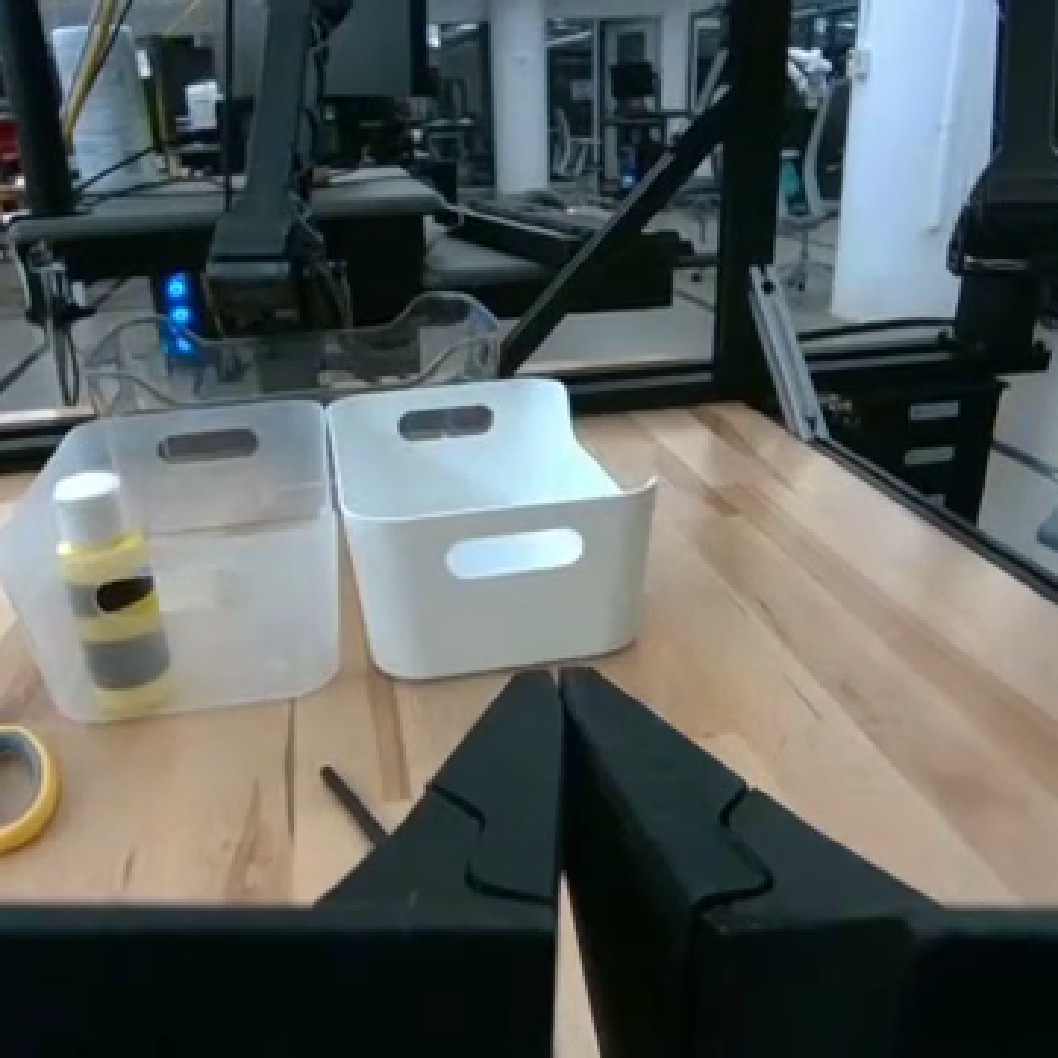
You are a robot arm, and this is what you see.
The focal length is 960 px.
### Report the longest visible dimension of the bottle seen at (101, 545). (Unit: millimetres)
106 millimetres

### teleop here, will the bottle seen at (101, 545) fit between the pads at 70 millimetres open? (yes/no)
yes

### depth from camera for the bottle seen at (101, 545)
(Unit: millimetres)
374 millimetres

